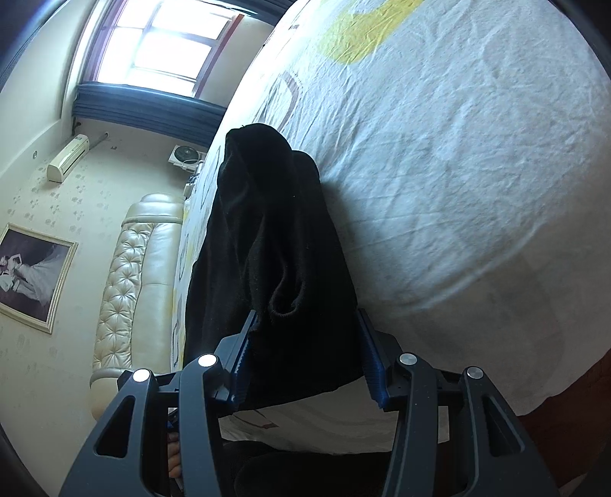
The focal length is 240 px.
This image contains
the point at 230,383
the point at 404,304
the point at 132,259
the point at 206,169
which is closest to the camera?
the point at 230,383

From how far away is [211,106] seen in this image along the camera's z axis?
2.29m

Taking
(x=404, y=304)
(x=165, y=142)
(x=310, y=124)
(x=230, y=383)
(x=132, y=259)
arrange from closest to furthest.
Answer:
1. (x=230, y=383)
2. (x=404, y=304)
3. (x=310, y=124)
4. (x=132, y=259)
5. (x=165, y=142)

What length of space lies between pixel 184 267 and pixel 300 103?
102.2 centimetres

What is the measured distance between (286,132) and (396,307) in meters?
0.22

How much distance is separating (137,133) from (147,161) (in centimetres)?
64.0

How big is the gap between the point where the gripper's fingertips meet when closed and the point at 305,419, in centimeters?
10.6

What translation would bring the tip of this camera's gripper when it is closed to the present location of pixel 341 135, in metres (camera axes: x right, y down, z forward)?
(0.022, -0.122, 0.018)

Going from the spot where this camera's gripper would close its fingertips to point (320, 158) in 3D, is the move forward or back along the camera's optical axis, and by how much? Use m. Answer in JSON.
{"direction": "forward", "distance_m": 0.036}

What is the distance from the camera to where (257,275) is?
108 millimetres

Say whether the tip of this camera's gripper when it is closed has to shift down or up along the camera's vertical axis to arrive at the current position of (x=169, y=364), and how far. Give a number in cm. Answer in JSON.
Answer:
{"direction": "down", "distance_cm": 52.1}

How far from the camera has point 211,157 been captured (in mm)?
1049

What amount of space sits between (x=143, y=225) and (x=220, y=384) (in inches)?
74.50

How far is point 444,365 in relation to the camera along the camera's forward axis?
0.08 meters

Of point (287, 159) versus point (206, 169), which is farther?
point (206, 169)

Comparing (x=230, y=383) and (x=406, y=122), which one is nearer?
(x=230, y=383)

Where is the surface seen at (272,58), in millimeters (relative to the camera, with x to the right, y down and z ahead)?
(-115, -643, 541)

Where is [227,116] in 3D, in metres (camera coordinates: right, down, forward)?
(-0.442, -0.775, 1.050)

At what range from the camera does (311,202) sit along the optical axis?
0.423 feet

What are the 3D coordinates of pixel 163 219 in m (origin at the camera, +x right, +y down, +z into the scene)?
(-1.119, -0.299, 1.539)

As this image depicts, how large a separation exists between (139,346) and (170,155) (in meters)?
2.25

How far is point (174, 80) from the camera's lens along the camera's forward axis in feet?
6.48

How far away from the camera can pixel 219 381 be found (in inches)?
2.67

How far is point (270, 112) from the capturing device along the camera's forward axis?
328mm

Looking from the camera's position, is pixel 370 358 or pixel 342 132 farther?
pixel 342 132

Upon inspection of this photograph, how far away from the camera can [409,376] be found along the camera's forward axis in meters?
0.07

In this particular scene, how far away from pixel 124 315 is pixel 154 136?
8.348 ft
